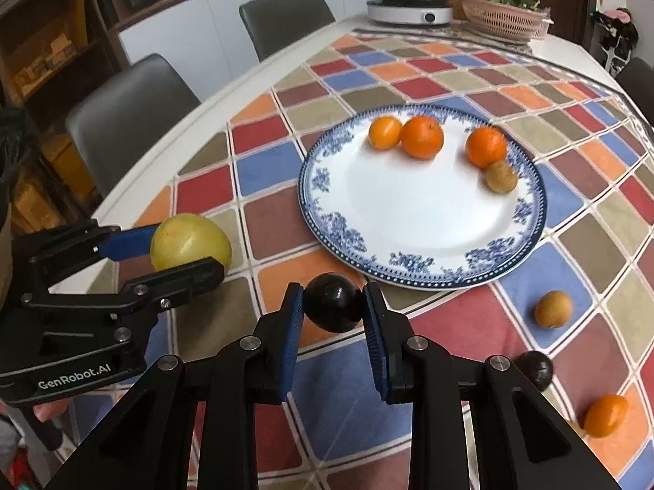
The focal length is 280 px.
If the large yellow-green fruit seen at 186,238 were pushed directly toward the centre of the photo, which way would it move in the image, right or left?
Right
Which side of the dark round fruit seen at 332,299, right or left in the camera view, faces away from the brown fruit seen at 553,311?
Left
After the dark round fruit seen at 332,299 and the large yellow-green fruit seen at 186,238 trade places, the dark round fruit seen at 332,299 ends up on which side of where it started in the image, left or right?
Left
